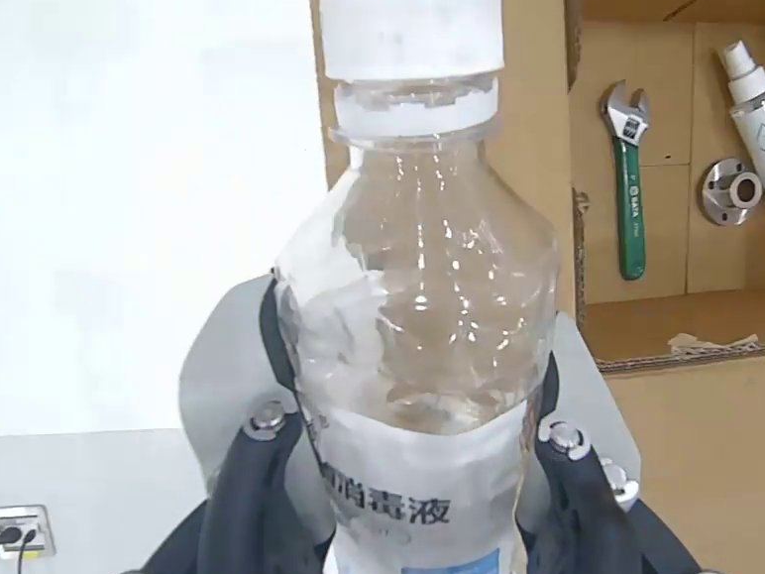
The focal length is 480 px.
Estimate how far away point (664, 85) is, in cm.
37.4
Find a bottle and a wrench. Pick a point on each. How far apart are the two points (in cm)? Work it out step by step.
Bottle: pixel (764, 115), depth ~ 35.5 cm
Wrench: pixel (627, 119), depth ~ 36.4 cm
Offset in the image plane ~ 10.5 cm
Depth offset = 36.4 - 35.5 = 0.9 cm
Straight-line distance = sqrt(offset in the image plane**2 + depth offset**2) = sqrt(10.5**2 + 0.9**2) = 10.5 cm
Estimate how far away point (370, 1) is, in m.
0.078
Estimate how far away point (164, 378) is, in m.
0.353
